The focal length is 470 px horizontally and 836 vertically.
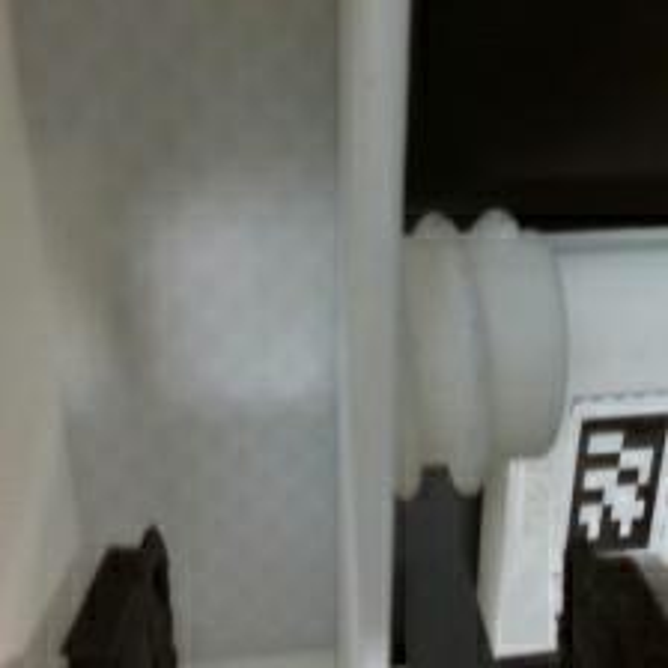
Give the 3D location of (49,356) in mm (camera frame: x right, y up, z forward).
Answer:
(-59, -3, 96)

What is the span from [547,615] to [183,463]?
0.09 meters

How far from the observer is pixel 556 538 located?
105 mm

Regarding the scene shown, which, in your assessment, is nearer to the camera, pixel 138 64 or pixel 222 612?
pixel 138 64

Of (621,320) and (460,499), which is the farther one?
(460,499)

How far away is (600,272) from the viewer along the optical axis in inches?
3.66

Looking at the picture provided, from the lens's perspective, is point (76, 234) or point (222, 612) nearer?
point (76, 234)

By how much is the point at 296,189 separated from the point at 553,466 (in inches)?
2.49

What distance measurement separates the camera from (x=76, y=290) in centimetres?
9.4

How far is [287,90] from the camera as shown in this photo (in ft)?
0.30

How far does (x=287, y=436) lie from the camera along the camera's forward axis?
10.7 centimetres

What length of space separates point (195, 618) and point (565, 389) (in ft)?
0.28

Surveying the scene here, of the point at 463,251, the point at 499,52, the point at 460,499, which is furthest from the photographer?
the point at 460,499

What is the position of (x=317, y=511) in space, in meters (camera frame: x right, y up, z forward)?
(-0.005, -0.024, 0.112)

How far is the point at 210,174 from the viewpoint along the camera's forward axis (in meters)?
0.09

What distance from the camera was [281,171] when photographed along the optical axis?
0.307 ft

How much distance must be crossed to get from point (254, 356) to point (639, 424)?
82 mm

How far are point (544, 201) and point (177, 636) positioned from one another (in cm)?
10.1

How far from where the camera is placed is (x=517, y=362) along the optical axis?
0.230 feet

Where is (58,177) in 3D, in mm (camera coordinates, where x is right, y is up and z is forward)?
(-53, 16, 90)

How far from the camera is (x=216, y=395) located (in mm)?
102

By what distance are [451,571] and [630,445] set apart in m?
0.04

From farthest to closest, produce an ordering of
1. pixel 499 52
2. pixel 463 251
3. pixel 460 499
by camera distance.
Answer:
pixel 460 499, pixel 499 52, pixel 463 251
